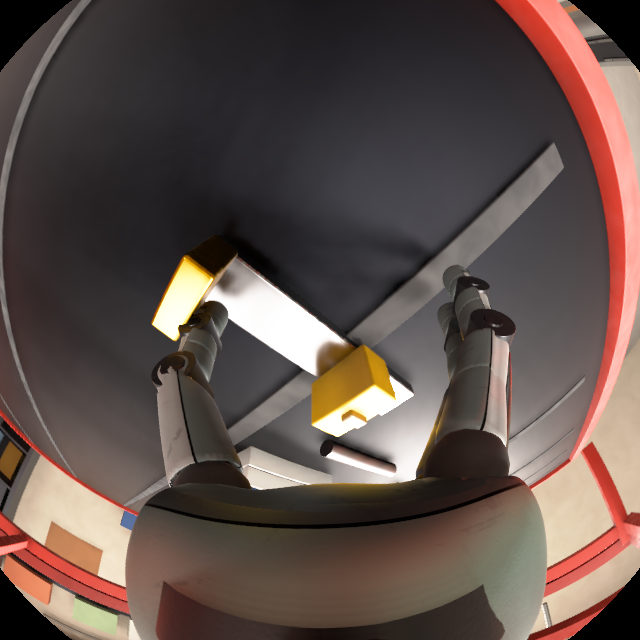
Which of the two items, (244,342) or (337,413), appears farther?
(244,342)

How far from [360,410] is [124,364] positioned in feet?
0.768

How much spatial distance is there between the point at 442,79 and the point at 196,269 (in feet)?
0.577

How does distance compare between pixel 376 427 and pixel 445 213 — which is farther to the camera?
pixel 376 427

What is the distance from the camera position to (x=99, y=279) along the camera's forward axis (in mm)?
144

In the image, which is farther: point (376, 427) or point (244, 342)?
point (376, 427)

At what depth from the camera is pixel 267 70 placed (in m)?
0.082

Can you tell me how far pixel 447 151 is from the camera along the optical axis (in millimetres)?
108

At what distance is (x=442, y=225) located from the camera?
134mm

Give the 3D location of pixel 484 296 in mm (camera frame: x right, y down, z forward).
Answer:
(70, -10, 87)

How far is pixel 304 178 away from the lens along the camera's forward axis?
0.120 metres

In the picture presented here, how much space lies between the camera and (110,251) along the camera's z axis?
13.3cm

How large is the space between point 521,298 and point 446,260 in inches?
3.93

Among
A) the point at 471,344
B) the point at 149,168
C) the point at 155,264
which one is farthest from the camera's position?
the point at 155,264

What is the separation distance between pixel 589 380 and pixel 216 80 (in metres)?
0.684

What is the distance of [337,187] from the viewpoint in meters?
0.123

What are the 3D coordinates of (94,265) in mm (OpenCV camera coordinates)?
(-186, -45, 137)

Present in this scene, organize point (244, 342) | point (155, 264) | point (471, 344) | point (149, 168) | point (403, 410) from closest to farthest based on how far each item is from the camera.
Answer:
1. point (471, 344)
2. point (149, 168)
3. point (155, 264)
4. point (244, 342)
5. point (403, 410)

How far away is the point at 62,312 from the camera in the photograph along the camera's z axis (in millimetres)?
157

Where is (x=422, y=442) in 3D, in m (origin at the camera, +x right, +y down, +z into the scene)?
(0.137, 0.163, 0.278)

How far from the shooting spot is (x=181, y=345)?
0.097 m

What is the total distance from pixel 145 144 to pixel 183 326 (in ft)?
0.401

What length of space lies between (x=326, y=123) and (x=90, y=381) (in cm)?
37.6
